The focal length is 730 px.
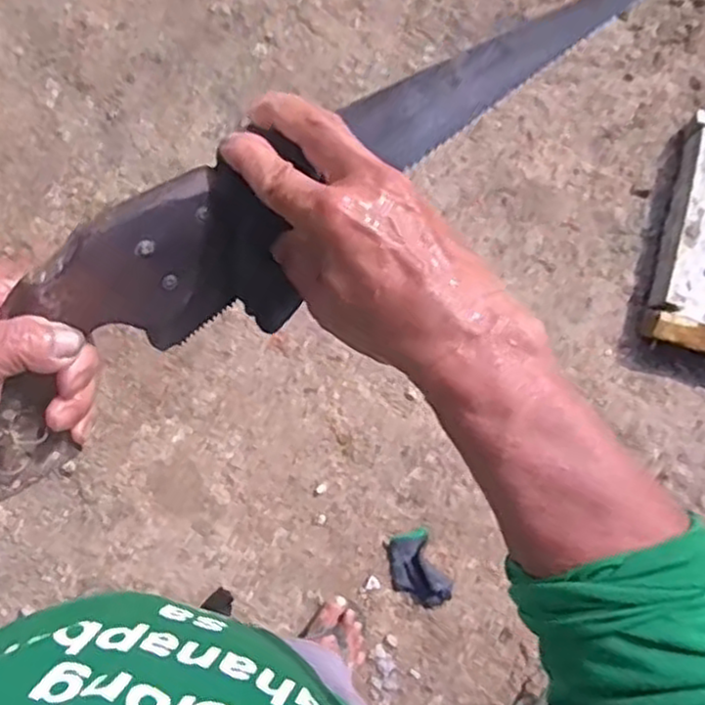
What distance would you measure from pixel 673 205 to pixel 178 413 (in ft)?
3.625

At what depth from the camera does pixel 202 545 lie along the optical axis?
1306mm

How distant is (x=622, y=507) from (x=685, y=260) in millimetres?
1403

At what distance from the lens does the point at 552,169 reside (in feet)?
5.470

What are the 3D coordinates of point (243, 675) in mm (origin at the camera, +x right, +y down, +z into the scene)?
(-53, 156, 345)

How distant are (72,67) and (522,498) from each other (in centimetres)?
154.1

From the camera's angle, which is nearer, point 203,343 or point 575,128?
point 203,343

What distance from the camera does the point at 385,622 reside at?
4.447 ft

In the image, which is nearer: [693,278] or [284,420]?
[284,420]

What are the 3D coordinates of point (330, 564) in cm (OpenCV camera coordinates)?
(-4.8, 39.6, 135.8)

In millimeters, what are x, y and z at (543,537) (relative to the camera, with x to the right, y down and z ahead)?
(73, 74, 304)

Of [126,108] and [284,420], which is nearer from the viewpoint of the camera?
[284,420]

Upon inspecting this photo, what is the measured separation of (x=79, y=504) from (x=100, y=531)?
0.065 meters

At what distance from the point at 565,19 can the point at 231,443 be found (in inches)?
40.32

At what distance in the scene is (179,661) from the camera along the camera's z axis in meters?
0.336

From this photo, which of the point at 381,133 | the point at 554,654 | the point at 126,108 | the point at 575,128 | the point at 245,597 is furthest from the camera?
the point at 575,128

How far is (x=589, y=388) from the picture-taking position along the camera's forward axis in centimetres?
153.9

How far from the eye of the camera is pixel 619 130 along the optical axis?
5.690 ft

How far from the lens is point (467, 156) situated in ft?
5.274

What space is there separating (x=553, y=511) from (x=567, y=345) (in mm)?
1278

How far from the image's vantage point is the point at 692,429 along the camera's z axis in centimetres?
157.2

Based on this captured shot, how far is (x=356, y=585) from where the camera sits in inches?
53.65

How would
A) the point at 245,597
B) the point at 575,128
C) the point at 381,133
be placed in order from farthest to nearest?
the point at 575,128
the point at 245,597
the point at 381,133
